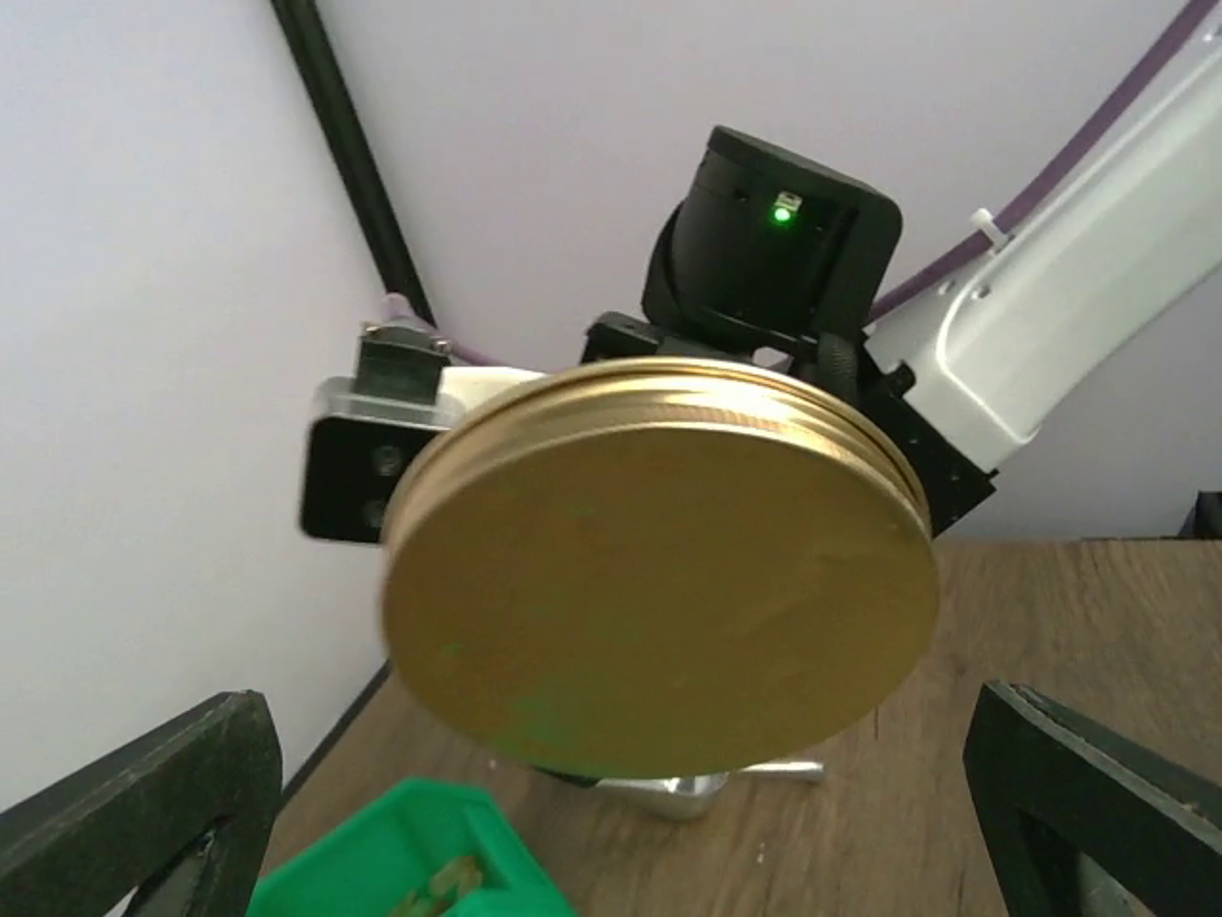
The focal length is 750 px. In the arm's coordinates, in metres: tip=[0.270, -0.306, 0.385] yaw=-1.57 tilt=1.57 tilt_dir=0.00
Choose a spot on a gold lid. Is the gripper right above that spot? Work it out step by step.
Gold lid: pixel (659, 562)
Spot straight below the gripper: below the image
Gap right in the image ≈ 0.009 m
Gap up in the image ≈ 0.019 m
Image right, in the arm's axes = (cos(yaw), sin(yaw)) = (cos(-1.57), sin(-1.57)) = (0.001, -1.000)
Image up, in the arm's axes = (-sin(yaw), cos(yaw)) = (1.000, 0.001)
Move = gap right · image right + gap up · image up = 0.009 · (0.001, -1.000) + 0.019 · (1.000, 0.001) = (0.019, -0.009) m
Goal = tip + move = (0.270, -0.306) + (0.019, -0.009) = (0.289, -0.315) m
Distance to move = √(0.019² + (-0.009)²) = 0.021 m
Lined up (within 0.02 m)? 0.021 ≥ 0.02, so no
